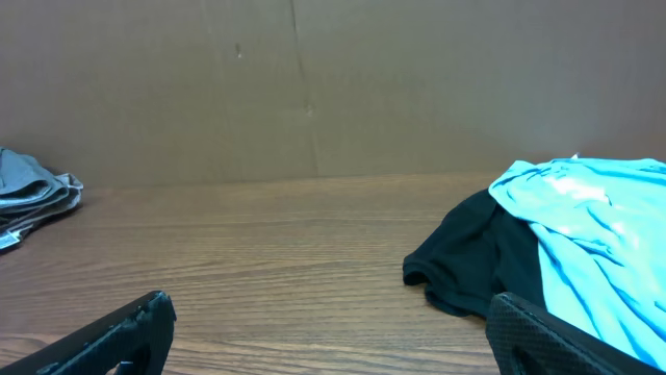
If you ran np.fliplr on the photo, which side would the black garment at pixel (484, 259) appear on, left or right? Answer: left
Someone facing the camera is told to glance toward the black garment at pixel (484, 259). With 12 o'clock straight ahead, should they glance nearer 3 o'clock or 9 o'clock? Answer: 9 o'clock
